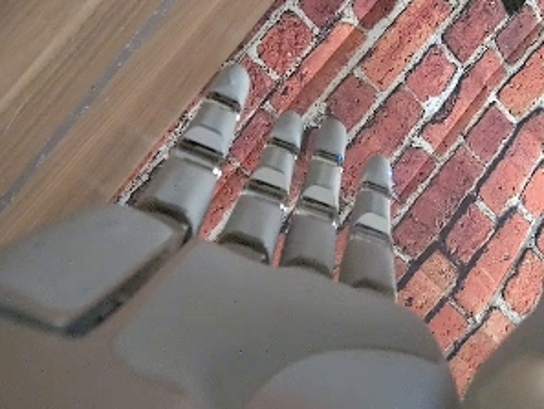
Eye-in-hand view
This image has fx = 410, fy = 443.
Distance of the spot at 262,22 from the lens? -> 61.5 centimeters
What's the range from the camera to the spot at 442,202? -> 63.0 centimeters
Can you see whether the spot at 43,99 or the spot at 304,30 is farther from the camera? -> the spot at 304,30
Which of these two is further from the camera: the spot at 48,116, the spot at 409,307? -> the spot at 409,307
